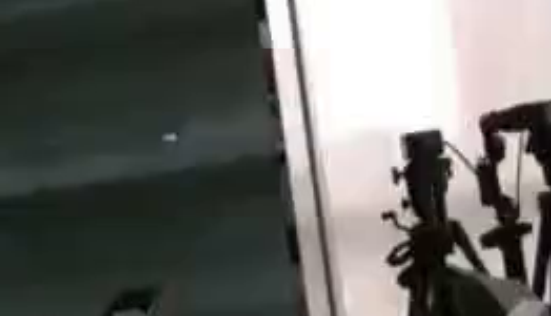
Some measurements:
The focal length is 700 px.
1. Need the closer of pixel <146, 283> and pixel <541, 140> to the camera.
Pixel <541, 140>.
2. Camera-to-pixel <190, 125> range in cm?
166 cm.
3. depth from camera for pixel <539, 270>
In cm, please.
134 cm.
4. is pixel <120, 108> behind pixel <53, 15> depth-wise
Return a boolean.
True
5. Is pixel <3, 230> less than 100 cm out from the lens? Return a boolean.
False
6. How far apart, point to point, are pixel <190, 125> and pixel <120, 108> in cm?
17 cm.
